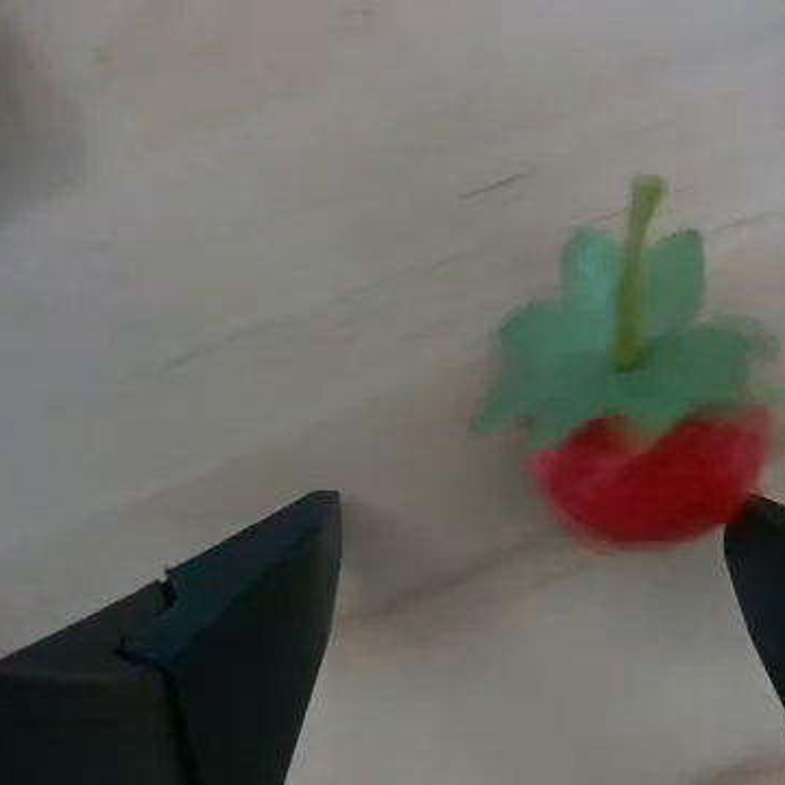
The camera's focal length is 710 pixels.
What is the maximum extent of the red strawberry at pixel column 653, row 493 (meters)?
0.029 m
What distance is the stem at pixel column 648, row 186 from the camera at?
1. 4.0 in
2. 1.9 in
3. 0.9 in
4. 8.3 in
1
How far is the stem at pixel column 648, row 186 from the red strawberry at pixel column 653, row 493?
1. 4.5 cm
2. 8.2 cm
1
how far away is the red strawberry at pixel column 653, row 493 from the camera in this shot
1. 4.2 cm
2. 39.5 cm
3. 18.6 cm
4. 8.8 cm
4
